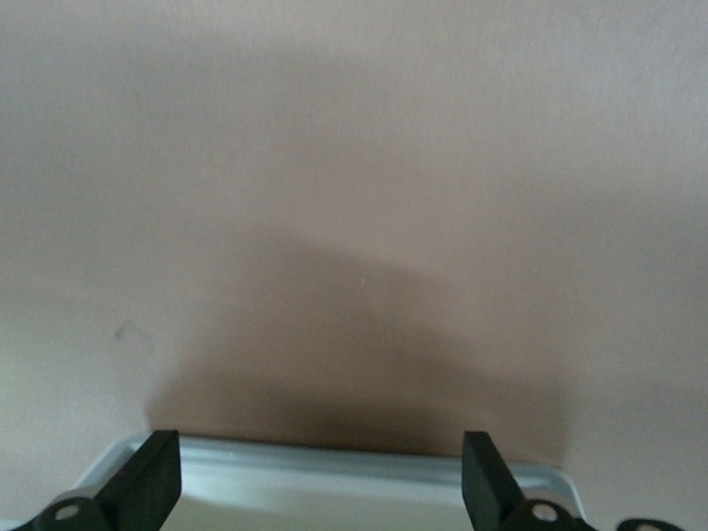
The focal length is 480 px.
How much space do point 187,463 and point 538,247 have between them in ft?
0.811

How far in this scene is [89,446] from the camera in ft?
1.130

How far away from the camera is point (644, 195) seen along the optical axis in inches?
8.14

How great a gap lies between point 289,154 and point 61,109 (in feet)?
0.401

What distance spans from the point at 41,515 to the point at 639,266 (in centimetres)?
23.6

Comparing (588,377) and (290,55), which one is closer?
(290,55)

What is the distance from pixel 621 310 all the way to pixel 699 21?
0.400 feet

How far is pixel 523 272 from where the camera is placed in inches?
9.07

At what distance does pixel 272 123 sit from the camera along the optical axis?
226mm

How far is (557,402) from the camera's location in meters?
0.255

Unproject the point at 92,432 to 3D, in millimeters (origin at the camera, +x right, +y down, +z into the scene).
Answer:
(-187, 120, 338)

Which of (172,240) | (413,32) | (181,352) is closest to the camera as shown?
(413,32)

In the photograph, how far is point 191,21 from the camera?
21.5 cm

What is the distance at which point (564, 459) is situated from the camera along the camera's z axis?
10.56 inches

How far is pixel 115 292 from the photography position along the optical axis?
284 millimetres

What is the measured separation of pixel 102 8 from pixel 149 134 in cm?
5.8

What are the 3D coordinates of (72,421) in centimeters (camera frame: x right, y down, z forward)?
(-20.1, 11.1, 33.7)

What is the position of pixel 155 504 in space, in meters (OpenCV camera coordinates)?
(-0.055, 0.066, 0.131)

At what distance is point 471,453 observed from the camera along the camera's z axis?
13.7cm

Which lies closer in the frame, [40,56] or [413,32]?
[413,32]

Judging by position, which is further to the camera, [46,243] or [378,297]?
[46,243]

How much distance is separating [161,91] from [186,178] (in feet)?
0.139

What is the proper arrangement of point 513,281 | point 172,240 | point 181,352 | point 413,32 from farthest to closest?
point 181,352 > point 172,240 > point 513,281 > point 413,32
